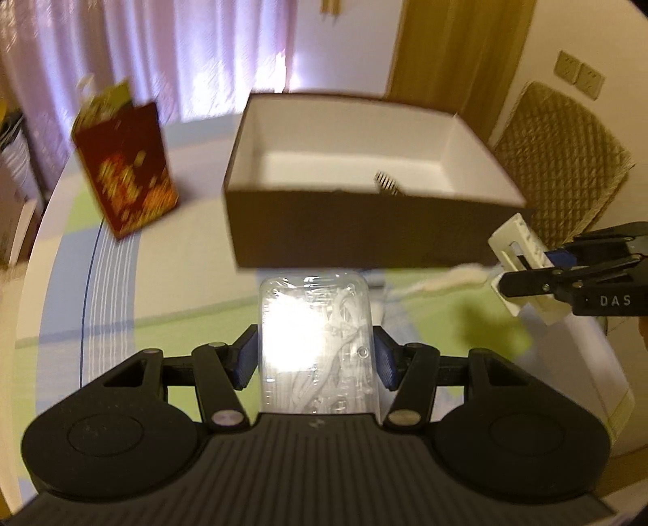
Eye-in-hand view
Question: Estimate the distance between the camera and the surface at [252, 208]. (in mm)
Answer: 265

Question: How far is the surface at [162, 87] from me, looking through this camera, in mm?
Answer: 1114

Question: How much distance separates the camera from the surface at [404, 112], in mm?
Answer: 432

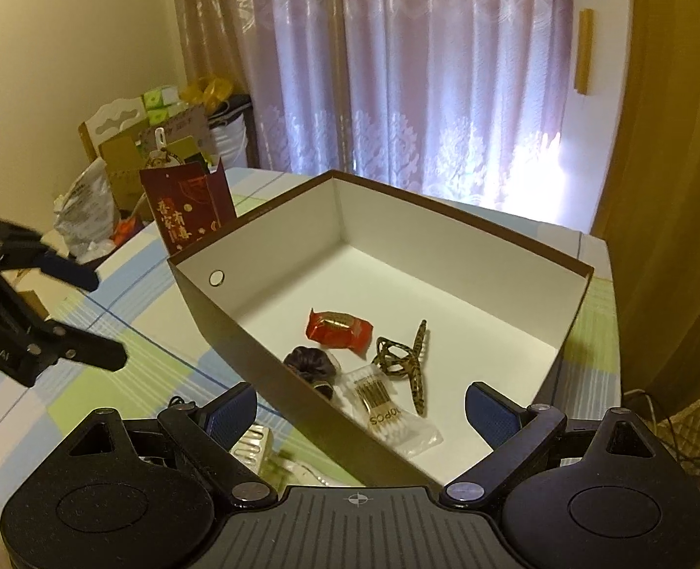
Question: Estimate the distance between the camera and the surface at [190, 20]. (in mm)
Answer: 1418

Question: How far is the surface at [163, 66] from me, looking through this camera, in mm?
Answer: 1539

Question: How much distance separates the camera from the surface at [411, 264], in mm?
Answer: 460

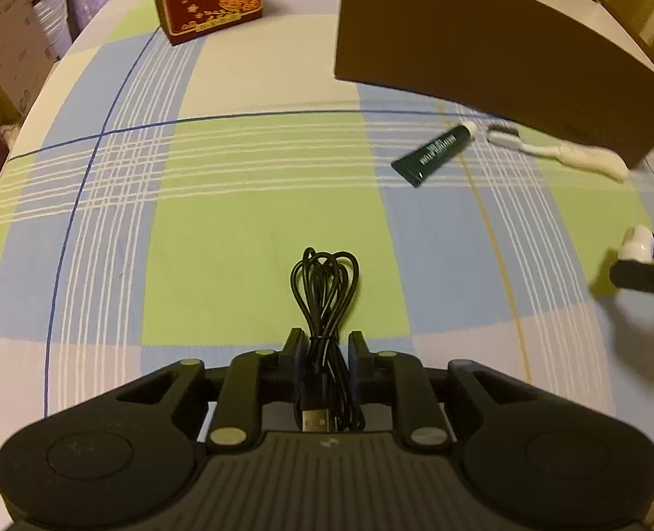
Question: Estimate the distance between the camera and the surface at [372, 17]. (in mm)
Answer: 198

Question: How far is the surface at [164, 140] from me, looking through this camera, in mm?
Answer: 226

Question: How much distance separates the camera from the surface at [327, 116], in mm?
Answer: 242

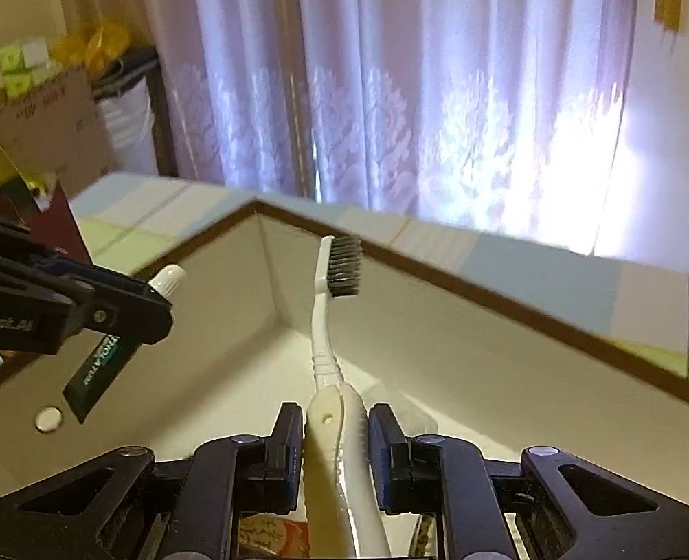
Question: Estimate the distance between the camera and the surface at [654, 411]. (in mm)
Answer: 213

Question: How far is the surface at [323, 48] from me, looking through this camera, in mm?
Answer: 1309

Question: How much distance separates the camera from the surface at [48, 361], in mm?
Answer: 262

